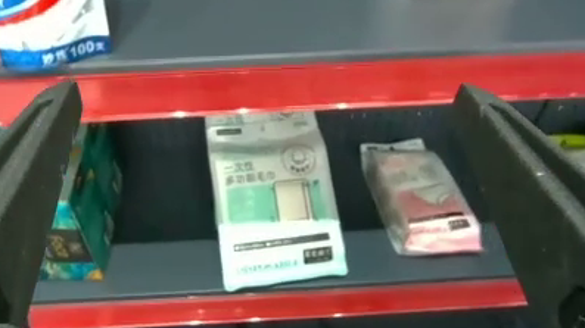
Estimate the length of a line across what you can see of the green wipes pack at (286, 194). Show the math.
Real size ≈ 16.8 cm
Edge pixels: (215, 205), (332, 188)
Size in the image = √((332 - 215)² + (205 - 188)²) = 118 px
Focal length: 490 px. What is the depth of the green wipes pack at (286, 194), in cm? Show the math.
Distance = focal length × real size / size in the image = 490 × 16.8 / 118 = 69.8 cm
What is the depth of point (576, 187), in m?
0.095
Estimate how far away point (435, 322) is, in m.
1.007
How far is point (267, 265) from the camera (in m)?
0.651
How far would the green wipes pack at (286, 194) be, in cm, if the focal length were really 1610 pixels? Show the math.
Distance = focal length × real size / size in the image = 1610 × 16.8 / 118 = 229.2 cm
